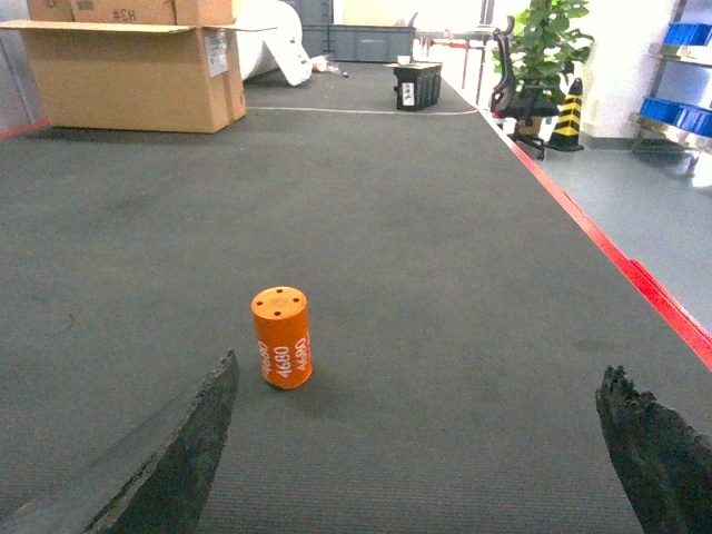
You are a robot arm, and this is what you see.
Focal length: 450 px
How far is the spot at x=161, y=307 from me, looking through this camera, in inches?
About 19.5 inches
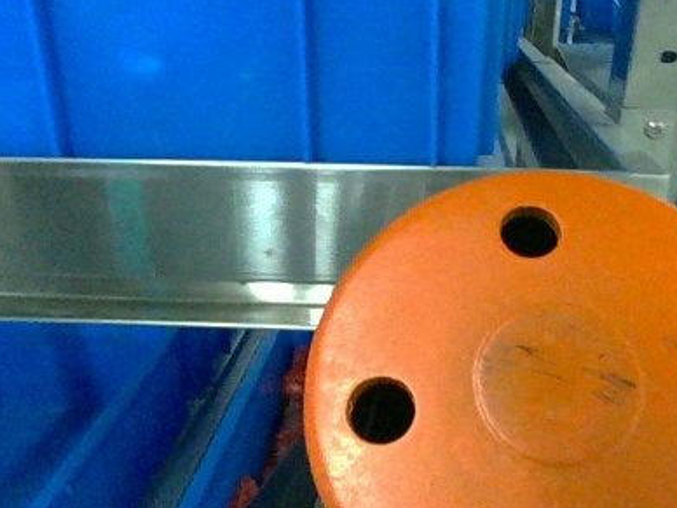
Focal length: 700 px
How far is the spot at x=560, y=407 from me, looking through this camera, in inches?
About 2.5 inches
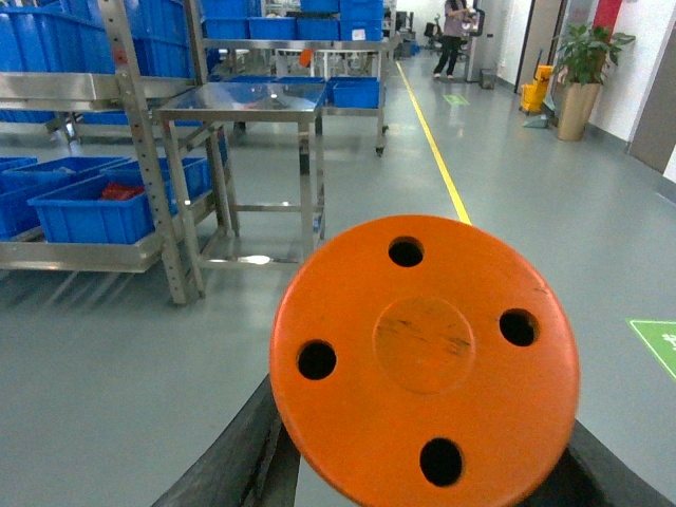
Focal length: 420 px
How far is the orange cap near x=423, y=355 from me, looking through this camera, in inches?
About 2.6 inches
